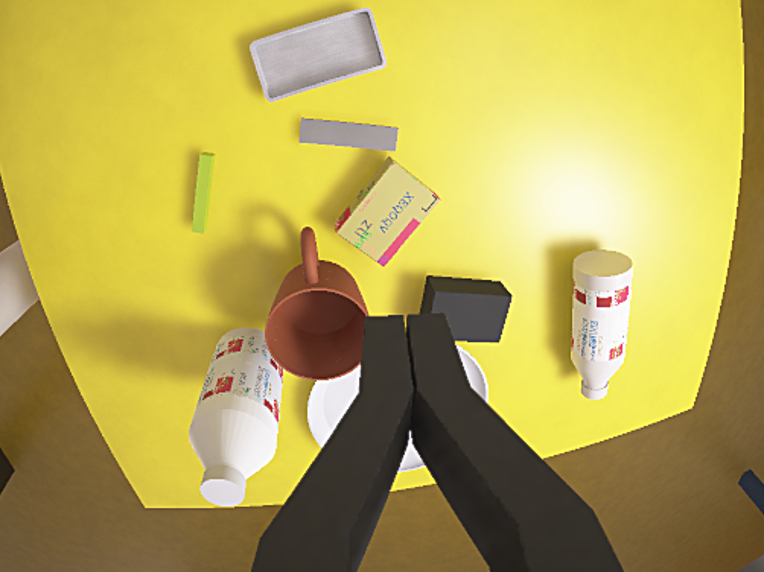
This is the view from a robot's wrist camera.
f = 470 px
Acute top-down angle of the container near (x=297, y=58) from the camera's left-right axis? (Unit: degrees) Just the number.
15

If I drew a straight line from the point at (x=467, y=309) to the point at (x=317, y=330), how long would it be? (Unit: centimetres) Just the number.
14

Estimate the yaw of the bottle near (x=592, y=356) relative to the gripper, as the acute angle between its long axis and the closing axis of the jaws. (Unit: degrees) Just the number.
81

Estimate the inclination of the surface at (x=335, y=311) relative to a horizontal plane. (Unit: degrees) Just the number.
0

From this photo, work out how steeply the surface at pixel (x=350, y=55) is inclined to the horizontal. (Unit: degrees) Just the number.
0

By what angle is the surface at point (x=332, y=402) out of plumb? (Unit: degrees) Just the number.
90

